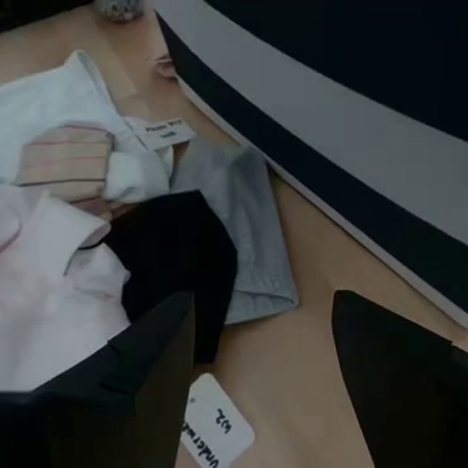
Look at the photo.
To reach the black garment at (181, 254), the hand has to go left.
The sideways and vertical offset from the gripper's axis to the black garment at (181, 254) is 38 mm left and 53 mm down.
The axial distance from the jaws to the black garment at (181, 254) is 160 mm.
